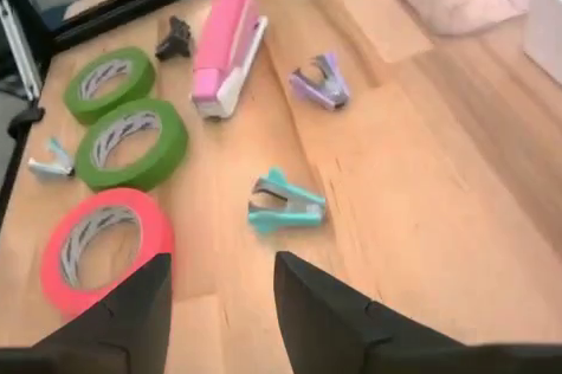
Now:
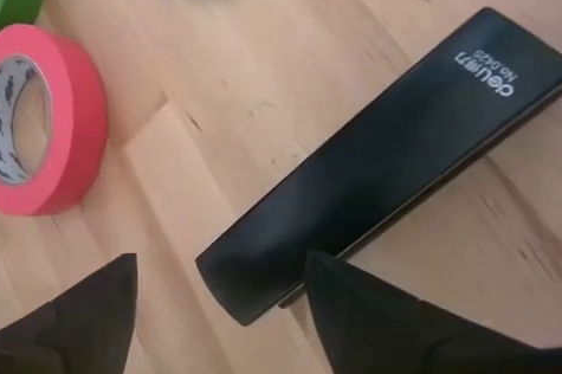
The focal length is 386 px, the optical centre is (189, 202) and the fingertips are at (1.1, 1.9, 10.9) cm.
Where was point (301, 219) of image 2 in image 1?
out of view
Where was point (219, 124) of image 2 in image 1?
[242, 330]
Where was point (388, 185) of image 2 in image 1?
out of view
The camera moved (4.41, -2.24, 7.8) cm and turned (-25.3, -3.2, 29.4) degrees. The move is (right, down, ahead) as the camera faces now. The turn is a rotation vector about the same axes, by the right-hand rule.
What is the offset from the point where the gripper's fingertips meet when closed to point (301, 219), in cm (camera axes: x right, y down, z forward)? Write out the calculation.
Match in image 1: out of view, so can't triangulate
Depth ≈ 12.0 cm
Right of the camera = (x - centre x) × depth / focal length = (301 - 189) × 12.0 / 386 = 3.5 cm
Down from the camera = (y - centre y) × depth / focal length = (219 - 202) × 12.0 / 386 = 0.5 cm
From the fingertips = (right, down, depth) - fingertips = (3.5, 0.5, 12.0) - (1.1, 1.9, 10.9) = (2.4, -1.4, 1.1) cm
Between the fingers? maybe
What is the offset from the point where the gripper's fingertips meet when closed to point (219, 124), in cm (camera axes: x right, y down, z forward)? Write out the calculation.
Match in image 1: (242, 330)
Lens distortion: small
Without the rotation = (242, 330) rotated by (25.3, 3.2, -29.4) degrees = (274, 115)
Disparity in x = 274 - 219 = 55 px
Pixels from centre = 274 - 189 = 85 px
Depth = (focal length × move right - pixels from centre × move ahead) / disparity = (386 × 4.41 - 85 × 7.8) / 55 = (1702.26 - 663) / 55 = 1039.26 / 55 = 18.9 cm
Right of the camera = (x - centre x) × depth / focal length = (219 - 189) × 18.9 / 386 = 1.5 cm
Down from the camera = (y - centre y) × depth / focal length = (124 - 202) × 18.9 / 386 = -3.8 cm
From the fingertips = (right, down, depth) - fingertips = (1.5, -3.8, 18.9) - (1.1, 1.9, 10.9) = (0.4, -5.7, 8.0) cm
Between the fingers? no
